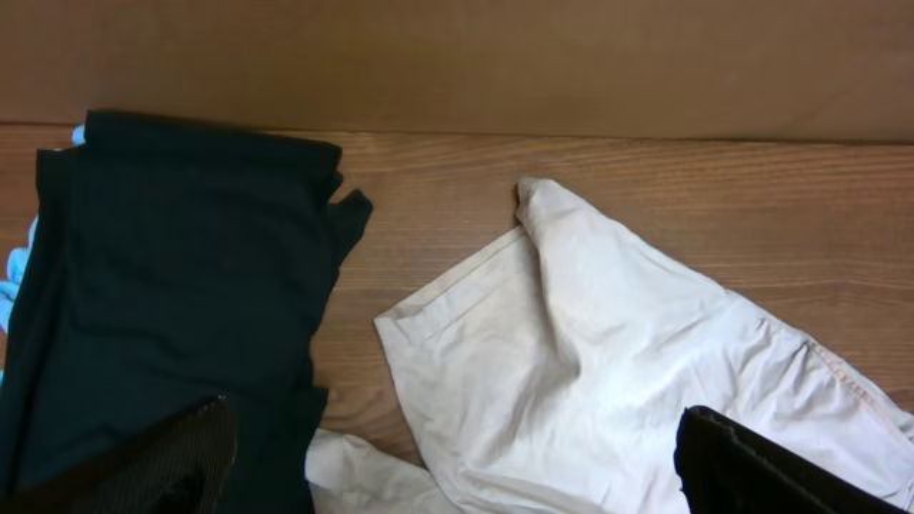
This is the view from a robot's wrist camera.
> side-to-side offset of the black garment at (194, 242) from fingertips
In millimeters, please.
left by 234
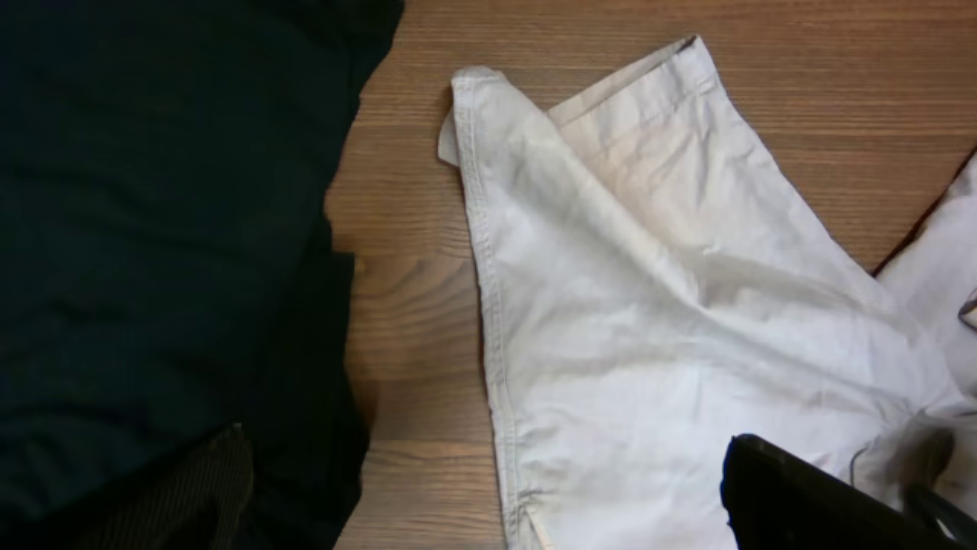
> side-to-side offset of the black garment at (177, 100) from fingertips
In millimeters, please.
left by 191
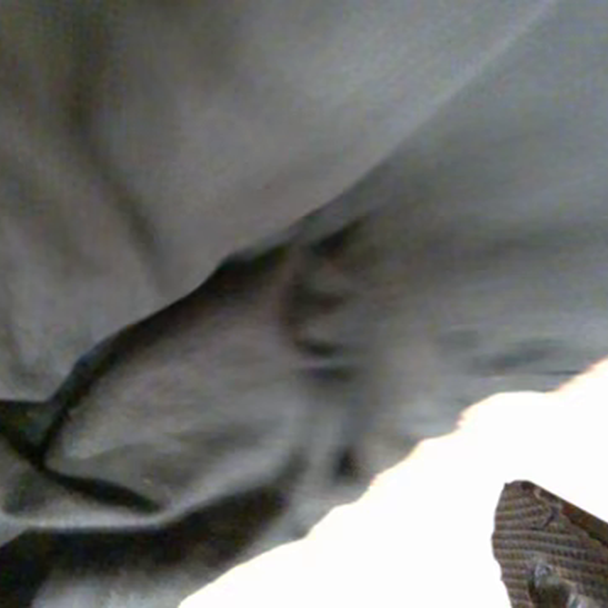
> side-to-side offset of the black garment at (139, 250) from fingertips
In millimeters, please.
left by 21
